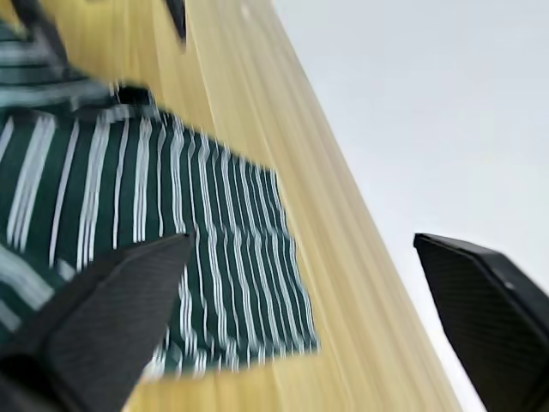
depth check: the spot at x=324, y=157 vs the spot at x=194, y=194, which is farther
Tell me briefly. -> That's the spot at x=324, y=157.
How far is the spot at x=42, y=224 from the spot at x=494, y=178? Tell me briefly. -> Best guess: 79.4 cm.
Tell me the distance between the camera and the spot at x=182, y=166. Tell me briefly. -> Somewhere near 29.7 cm.
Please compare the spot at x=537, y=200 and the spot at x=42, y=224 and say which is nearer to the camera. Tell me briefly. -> The spot at x=42, y=224 is closer to the camera.
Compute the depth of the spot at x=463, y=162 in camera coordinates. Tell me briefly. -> Looks like 65.2 cm.
